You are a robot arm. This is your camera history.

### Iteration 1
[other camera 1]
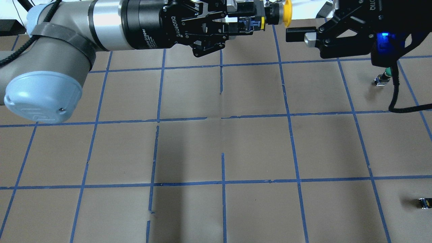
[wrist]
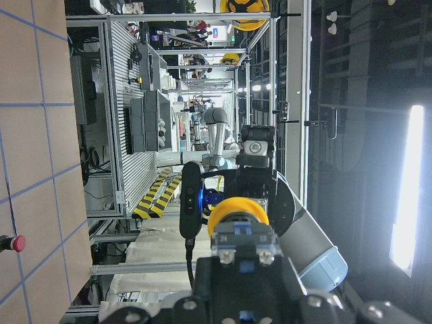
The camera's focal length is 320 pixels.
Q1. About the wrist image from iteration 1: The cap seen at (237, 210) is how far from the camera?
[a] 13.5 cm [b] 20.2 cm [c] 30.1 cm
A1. b

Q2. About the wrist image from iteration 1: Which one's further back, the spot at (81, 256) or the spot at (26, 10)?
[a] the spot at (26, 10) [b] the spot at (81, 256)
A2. b


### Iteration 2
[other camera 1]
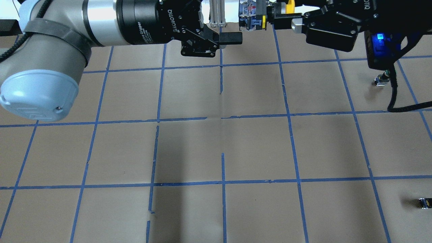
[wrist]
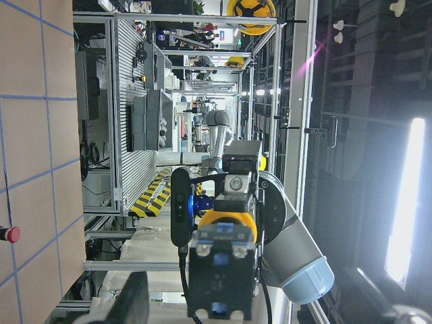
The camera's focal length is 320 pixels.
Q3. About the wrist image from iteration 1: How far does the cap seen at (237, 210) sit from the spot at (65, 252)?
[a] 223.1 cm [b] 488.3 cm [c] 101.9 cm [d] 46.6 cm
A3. c

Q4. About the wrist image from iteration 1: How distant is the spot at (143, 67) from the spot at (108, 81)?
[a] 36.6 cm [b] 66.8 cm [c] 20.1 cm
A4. b

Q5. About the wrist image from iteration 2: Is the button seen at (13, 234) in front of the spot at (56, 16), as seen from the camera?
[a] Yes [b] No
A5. a

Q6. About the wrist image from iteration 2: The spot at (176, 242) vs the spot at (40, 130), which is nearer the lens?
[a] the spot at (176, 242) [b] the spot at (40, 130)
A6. a

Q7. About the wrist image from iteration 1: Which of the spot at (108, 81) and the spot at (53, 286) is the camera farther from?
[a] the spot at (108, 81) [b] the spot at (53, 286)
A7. a

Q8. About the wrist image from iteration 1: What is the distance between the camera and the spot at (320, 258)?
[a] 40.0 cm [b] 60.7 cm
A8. a

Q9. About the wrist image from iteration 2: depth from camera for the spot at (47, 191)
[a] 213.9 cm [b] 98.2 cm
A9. b

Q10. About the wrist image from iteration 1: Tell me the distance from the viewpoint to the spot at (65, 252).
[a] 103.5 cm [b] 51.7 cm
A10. a

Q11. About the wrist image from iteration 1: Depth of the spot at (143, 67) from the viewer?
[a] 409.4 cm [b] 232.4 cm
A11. b

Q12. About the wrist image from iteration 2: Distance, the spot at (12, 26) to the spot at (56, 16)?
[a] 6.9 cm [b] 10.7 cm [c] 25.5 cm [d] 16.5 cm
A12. c

